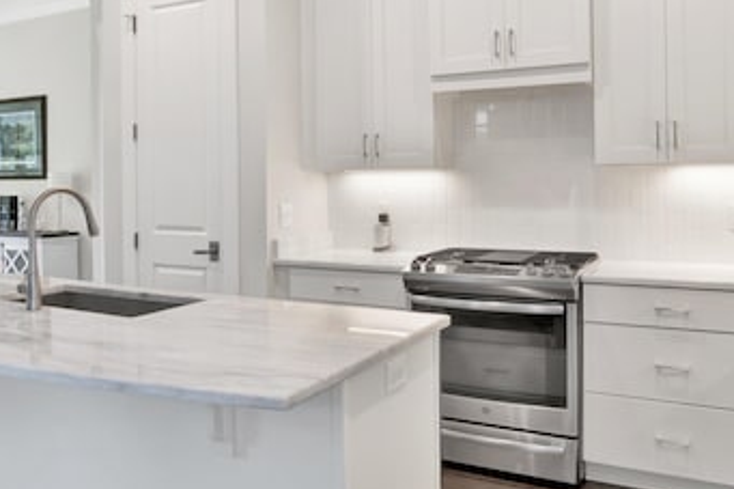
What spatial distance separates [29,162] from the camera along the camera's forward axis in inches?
266

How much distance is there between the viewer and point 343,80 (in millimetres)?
4070

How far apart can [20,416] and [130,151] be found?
6.73ft

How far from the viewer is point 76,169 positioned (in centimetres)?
651

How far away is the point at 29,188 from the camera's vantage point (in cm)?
679

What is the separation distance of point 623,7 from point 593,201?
915 mm

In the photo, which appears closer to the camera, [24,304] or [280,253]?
[24,304]

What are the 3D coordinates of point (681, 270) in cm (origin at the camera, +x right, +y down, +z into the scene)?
(132, 10, 359)

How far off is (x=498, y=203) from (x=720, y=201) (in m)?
0.97

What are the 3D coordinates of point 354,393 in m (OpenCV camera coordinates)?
(-0.04, 0.36, 1.96)

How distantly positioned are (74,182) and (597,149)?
15.0ft

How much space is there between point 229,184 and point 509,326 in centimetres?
149

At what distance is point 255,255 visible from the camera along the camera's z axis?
3.89 meters

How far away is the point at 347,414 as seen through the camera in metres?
1.92

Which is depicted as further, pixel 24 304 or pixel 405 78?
pixel 405 78

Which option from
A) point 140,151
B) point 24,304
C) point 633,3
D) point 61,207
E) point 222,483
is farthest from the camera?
point 61,207

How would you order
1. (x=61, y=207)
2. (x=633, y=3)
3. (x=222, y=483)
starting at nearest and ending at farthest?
(x=222, y=483) < (x=633, y=3) < (x=61, y=207)

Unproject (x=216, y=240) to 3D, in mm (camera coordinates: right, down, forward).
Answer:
(-773, -23, 3973)

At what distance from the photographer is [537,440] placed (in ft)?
11.5

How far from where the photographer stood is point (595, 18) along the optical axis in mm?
3562

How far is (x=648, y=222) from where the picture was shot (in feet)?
12.7

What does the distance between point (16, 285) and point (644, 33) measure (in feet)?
9.22

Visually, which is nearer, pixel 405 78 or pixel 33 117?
pixel 405 78
